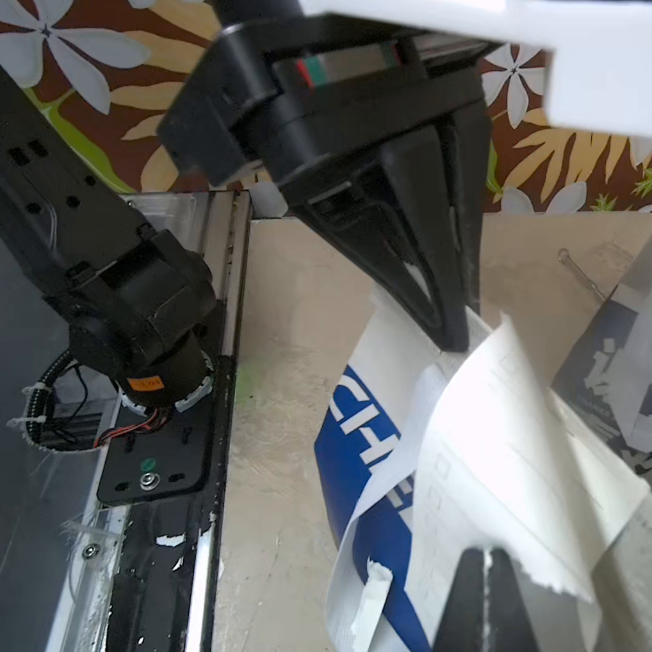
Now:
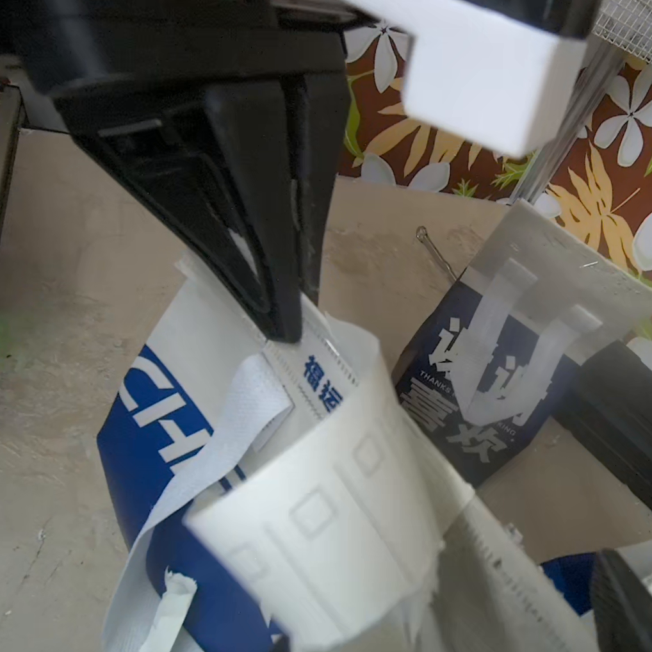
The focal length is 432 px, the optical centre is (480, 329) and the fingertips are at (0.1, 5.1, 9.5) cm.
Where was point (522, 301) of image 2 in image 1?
out of view
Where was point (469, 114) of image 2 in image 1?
[614, 106]
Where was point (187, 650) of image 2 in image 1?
[386, 633]
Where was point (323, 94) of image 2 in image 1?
[469, 123]
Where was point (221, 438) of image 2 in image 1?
[407, 441]
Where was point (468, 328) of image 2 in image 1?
[624, 348]
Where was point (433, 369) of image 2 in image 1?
[590, 393]
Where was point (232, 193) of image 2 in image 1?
[405, 228]
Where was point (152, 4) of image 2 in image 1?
[340, 92]
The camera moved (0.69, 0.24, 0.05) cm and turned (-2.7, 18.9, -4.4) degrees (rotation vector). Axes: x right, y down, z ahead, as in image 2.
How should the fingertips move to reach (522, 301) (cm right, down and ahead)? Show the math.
Match in image 1: out of view, so can't triangulate
Estimated depth ≈ 32.7 cm
Right of the camera ≈ 3.2 cm
Down from the camera ≈ -1.9 cm
From the fingertips = (right, down, depth) - fingertips = (3.2, -1.9, 32.7) - (0.1, 5.1, 9.5) = (3.1, -7.0, 23.2) cm
If I closed now, would that point be between the fingertips? no
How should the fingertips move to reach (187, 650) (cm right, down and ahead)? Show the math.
Match in image 1: (386, 633)
Lens distortion: small, but non-square pixels can throw off triangulation
Estimated depth ≈ 18.6 cm
Right of the camera ≈ -12.7 cm
Down from the camera ≈ 12.9 cm
From the fingertips = (right, down, depth) - fingertips = (-12.7, 12.9, 18.6) - (0.1, 5.1, 9.5) = (-12.8, 7.8, 9.1) cm
If I closed now, would that point be between the fingertips? no
